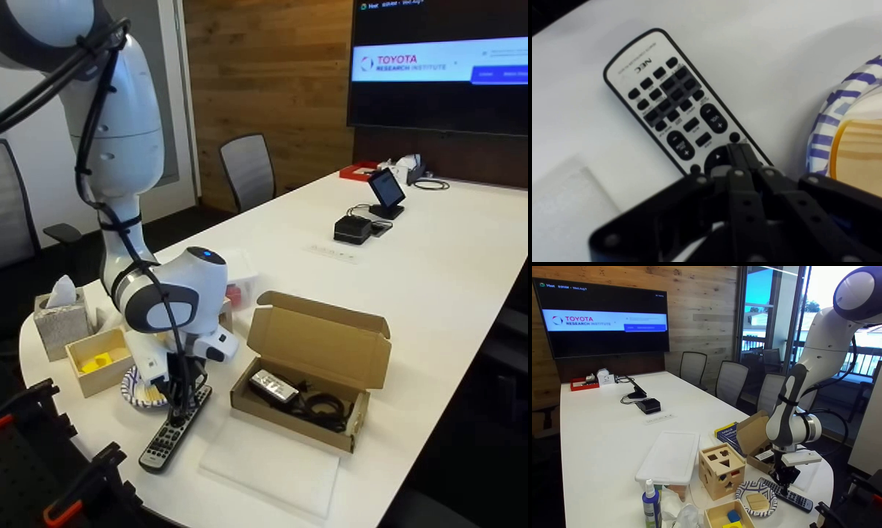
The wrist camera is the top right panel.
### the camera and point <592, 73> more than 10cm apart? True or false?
True.

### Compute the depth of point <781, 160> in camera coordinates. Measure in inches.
It's 7.8in away.

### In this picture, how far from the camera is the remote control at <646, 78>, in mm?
Around 169mm.

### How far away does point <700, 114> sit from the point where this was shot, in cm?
Point <700, 114> sits about 17.2cm away.

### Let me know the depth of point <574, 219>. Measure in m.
Depth: 0.183m.

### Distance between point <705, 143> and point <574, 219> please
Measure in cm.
The distance is about 10.8cm.

